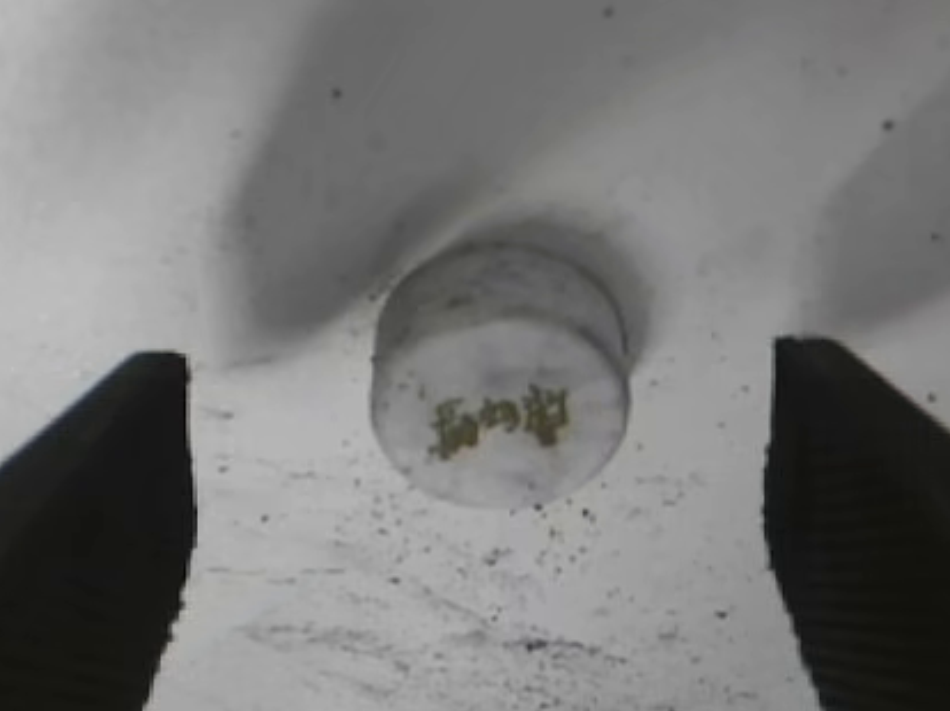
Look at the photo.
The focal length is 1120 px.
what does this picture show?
a small white round object with worn gold-brown markings sits on a speckled pale surface between two dark gripper jaws.
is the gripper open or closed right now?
it's open, with a wide gap between the two jaws.
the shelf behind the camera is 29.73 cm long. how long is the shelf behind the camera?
29.73 cm
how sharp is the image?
it's fairly soft and a bit blurry, without much fine detail.
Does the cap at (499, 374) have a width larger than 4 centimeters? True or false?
false
